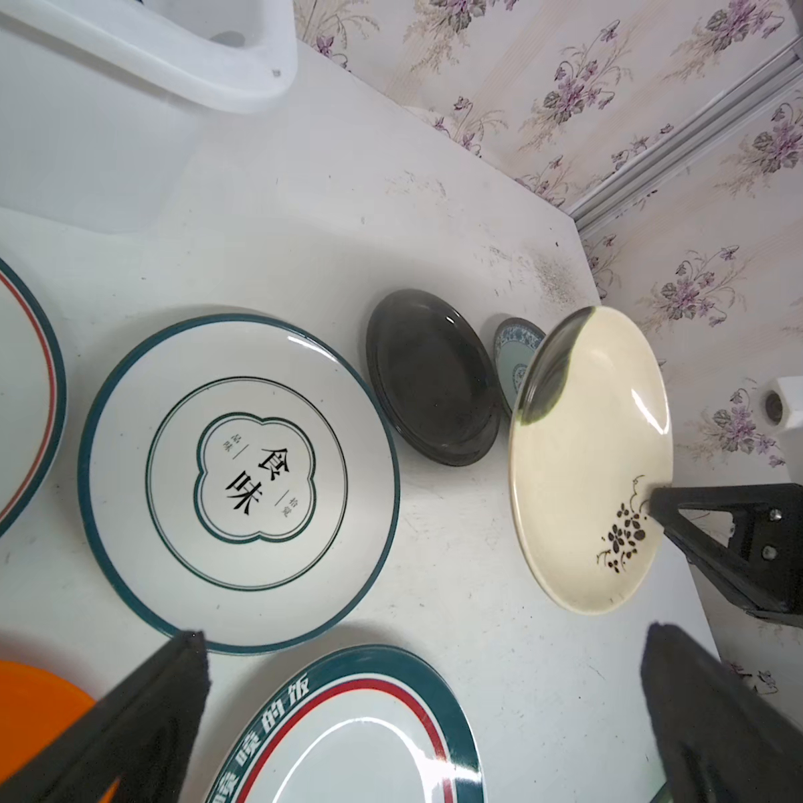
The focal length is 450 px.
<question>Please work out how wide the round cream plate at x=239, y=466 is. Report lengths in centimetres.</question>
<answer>Maybe 17.5 cm.</answer>
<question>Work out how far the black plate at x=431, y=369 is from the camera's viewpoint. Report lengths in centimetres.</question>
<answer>Close to 39.9 cm.</answer>
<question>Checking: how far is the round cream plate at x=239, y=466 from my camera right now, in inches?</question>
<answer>Approximately 10.2 in.</answer>
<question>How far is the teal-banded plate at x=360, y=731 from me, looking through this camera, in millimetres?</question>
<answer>Maybe 259 mm.</answer>
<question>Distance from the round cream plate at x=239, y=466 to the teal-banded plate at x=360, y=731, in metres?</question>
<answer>My estimate is 0.159 m.</answer>
